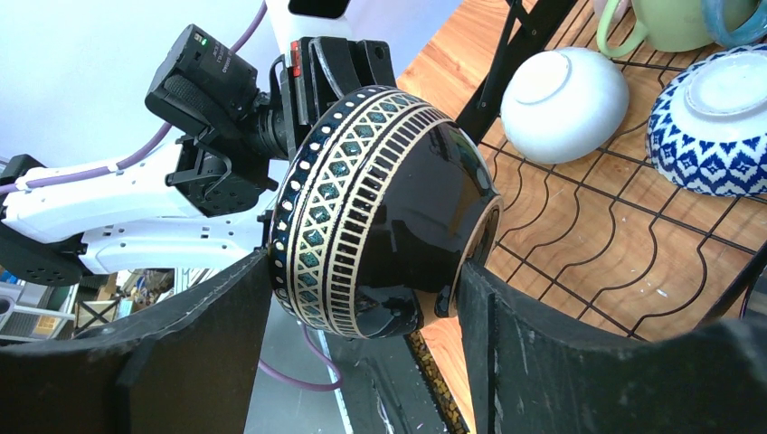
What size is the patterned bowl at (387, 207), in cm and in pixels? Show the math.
True span ≈ 9.0 cm
Edges: (319, 328), (445, 115)
Apparent span = √((445 - 319)² + (328 - 115)²) = 247 px
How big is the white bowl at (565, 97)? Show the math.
True span ≈ 10.4 cm
Edges: (523, 63), (602, 143)
Apparent span = √((602 - 523)² + (143 - 63)²) = 112 px
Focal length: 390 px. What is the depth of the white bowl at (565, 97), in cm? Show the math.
Depth = focal length · true span / apparent span = 390 · 10.4 / 112 = 36.2 cm
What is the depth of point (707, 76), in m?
0.268
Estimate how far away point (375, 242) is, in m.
0.121
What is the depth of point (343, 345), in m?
0.528
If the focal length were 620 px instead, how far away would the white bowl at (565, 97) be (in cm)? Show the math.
Depth = focal length · true span / apparent span = 620 · 10.4 / 112 = 57.6 cm
